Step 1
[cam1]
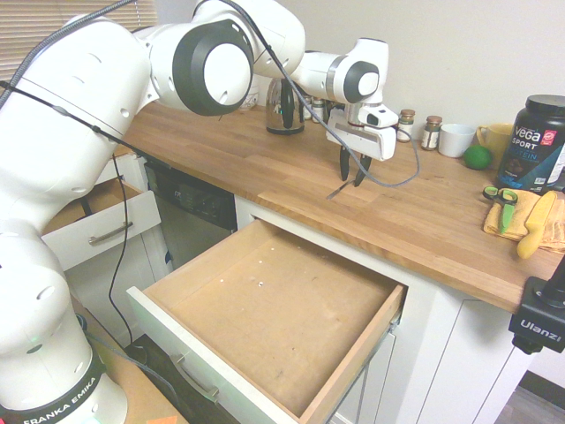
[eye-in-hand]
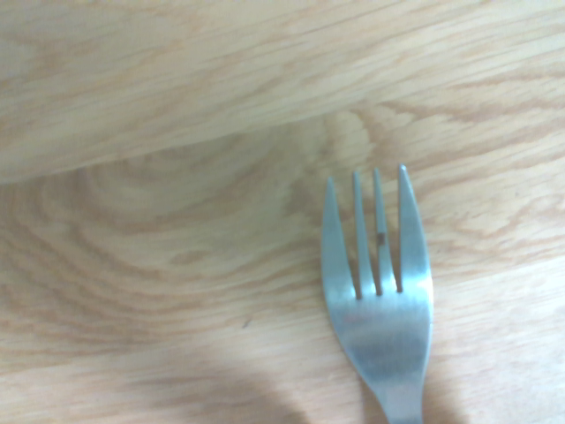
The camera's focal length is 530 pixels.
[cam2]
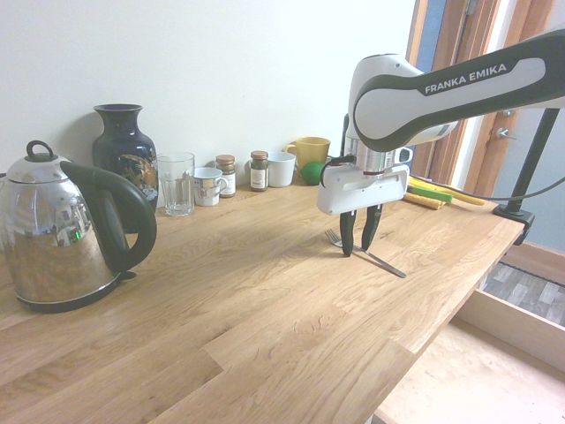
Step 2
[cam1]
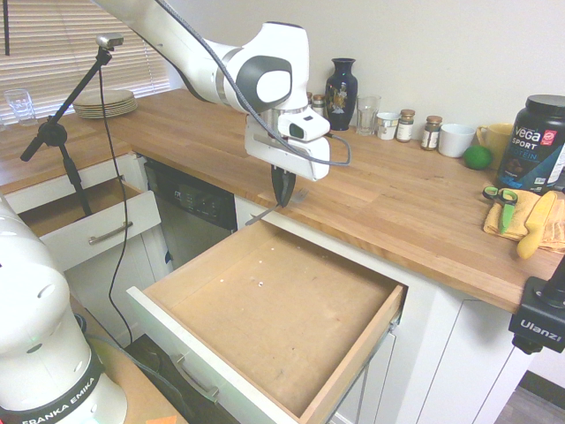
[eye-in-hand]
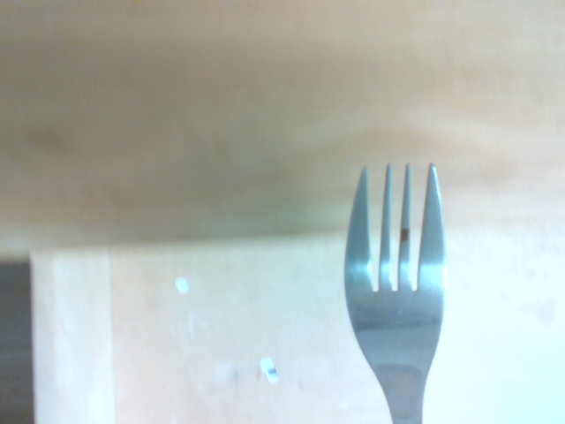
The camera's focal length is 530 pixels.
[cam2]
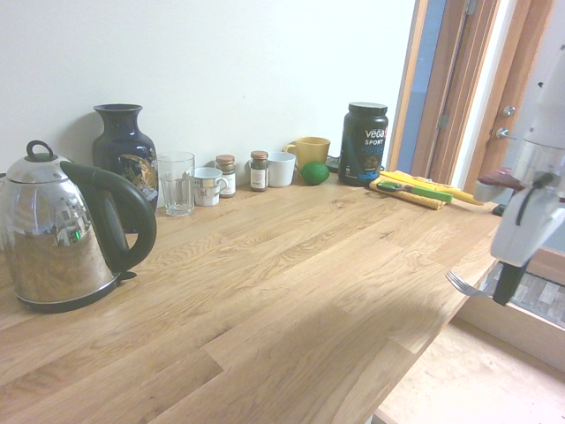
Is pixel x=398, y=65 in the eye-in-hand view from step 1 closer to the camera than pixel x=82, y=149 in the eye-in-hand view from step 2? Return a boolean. true
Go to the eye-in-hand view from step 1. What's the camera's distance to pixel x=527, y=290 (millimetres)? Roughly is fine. approximately 143 mm
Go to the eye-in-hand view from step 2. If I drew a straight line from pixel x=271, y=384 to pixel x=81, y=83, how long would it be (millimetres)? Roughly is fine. approximately 257 mm
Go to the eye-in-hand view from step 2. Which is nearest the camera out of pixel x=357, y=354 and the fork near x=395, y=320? the fork near x=395, y=320
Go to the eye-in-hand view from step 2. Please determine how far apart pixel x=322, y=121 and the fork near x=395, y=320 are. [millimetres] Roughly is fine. approximately 81 mm
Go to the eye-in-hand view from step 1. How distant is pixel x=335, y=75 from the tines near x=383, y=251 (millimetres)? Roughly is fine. approximately 48 mm
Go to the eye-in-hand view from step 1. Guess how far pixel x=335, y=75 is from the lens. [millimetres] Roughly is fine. approximately 142 mm
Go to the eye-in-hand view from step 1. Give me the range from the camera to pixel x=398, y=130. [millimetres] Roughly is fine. approximately 142 mm
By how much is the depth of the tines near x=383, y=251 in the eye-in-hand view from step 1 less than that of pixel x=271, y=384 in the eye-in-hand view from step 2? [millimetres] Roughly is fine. 238 mm
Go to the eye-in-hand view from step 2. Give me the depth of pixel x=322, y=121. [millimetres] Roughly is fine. approximately 192 mm
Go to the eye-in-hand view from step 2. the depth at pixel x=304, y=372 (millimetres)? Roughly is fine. approximately 379 mm
